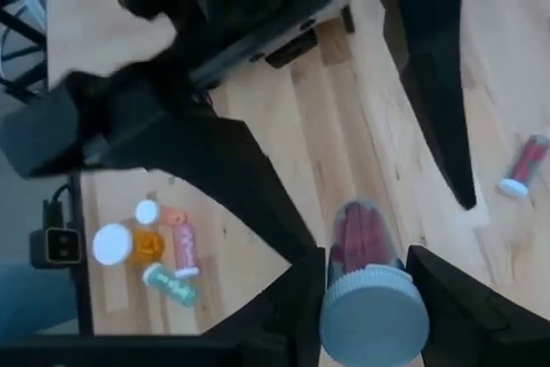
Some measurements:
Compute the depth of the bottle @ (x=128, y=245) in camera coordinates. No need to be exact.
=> 38 centimetres
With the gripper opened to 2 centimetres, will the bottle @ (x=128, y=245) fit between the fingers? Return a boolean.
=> false
